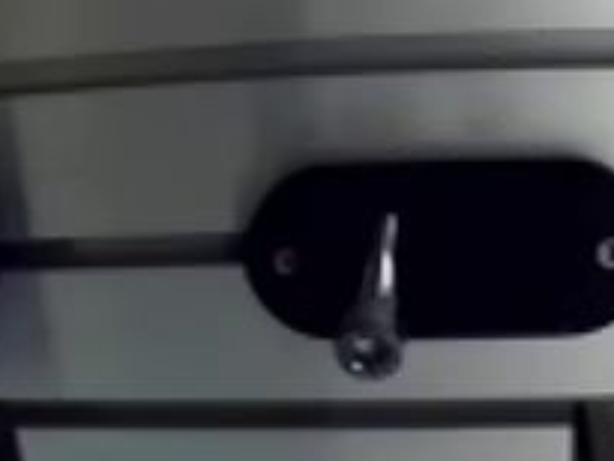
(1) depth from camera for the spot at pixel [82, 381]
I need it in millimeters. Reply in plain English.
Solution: It's roughly 329 mm from the lens.
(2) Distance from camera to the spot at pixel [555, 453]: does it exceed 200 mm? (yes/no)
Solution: yes
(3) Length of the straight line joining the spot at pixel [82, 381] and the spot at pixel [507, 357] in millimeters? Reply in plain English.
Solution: Looks like 123 mm.
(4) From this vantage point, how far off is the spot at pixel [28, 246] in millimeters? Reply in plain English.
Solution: It's about 326 mm away.
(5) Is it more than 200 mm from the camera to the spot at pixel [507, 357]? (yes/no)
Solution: yes
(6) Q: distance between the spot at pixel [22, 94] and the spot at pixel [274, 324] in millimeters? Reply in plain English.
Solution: It's about 93 mm.
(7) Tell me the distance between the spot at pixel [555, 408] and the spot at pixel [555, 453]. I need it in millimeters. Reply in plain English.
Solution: roughly 13 mm
